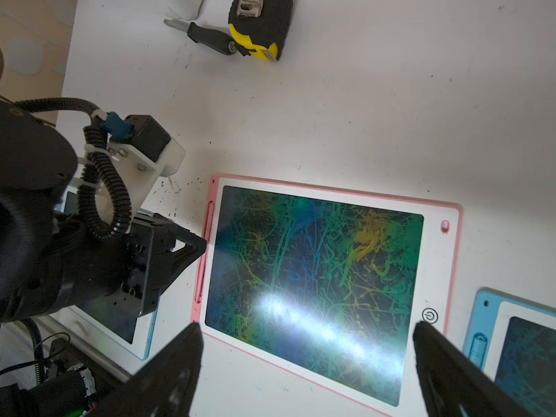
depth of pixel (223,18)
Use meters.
That's 0.322 m.
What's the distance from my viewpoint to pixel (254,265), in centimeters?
27.8 cm or so.
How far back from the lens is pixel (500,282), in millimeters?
Approximately 177 mm.
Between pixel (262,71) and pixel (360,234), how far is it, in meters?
It's about 0.218 m.
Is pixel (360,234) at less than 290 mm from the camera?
yes
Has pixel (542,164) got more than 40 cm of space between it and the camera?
no
